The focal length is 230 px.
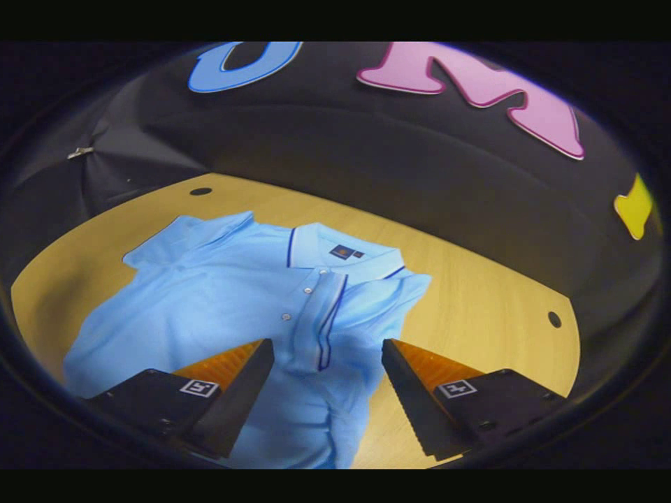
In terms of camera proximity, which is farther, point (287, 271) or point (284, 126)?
point (284, 126)

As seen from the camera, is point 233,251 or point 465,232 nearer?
point 233,251

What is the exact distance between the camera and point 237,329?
7.83 inches

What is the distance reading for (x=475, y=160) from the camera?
290 mm

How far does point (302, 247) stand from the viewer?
0.308 m

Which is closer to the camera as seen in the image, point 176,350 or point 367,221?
point 176,350

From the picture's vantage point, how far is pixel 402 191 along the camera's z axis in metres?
0.402

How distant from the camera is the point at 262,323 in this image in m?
0.211

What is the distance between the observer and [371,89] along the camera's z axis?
0.880ft

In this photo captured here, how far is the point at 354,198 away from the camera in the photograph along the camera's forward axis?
46.0cm

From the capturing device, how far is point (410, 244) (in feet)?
1.325

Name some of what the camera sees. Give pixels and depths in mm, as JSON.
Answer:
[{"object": "shirt", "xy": [215, 307], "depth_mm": 209}, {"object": "wooden table", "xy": [481, 307], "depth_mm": 298}]

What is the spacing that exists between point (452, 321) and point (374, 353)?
13.7cm

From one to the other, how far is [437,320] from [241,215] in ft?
1.038

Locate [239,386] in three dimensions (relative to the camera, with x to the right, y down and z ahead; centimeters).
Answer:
(-4.3, 6.9, 7.7)

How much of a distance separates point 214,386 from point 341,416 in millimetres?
141

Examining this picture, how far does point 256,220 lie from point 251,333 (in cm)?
24.3

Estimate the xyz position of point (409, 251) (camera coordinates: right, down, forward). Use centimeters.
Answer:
(13.4, 0.0, 38.4)
